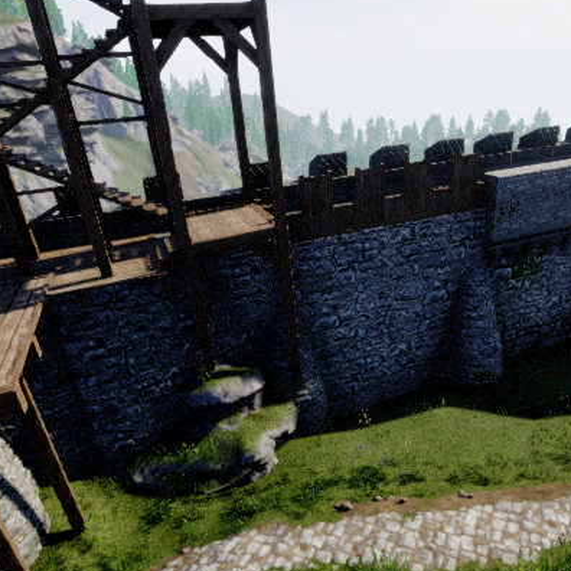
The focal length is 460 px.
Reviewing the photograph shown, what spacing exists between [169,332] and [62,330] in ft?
9.74

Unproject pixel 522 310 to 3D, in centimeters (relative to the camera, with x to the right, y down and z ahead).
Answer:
(1116, 122, 2102)

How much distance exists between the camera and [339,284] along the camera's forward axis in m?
17.4

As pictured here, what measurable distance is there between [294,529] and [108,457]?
6.59 meters

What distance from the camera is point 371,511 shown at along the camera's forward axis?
11.7m

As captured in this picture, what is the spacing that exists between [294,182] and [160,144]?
25.7 feet

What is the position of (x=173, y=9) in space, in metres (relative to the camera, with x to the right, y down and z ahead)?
(-2.65, -6.58, 11.92)

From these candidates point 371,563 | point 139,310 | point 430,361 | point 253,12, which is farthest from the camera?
point 430,361

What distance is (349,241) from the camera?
16.9 meters

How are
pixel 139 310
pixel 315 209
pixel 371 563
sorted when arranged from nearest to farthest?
pixel 371 563, pixel 139 310, pixel 315 209

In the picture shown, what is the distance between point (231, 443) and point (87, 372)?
4.89 meters

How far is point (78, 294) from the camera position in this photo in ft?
42.9

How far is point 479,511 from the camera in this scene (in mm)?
11309

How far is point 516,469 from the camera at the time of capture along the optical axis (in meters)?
13.5

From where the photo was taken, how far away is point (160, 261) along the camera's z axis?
48.2 ft

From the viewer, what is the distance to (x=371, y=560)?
33.9 ft

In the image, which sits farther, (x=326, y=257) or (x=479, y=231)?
(x=479, y=231)

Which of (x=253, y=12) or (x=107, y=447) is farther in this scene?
(x=107, y=447)

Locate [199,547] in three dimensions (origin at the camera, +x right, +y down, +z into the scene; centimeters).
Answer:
(-227, 699, 1186)

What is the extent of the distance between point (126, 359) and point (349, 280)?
8.34 m

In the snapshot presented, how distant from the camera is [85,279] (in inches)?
549

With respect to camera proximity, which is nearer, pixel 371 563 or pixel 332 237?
pixel 371 563

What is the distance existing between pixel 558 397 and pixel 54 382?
1840 cm
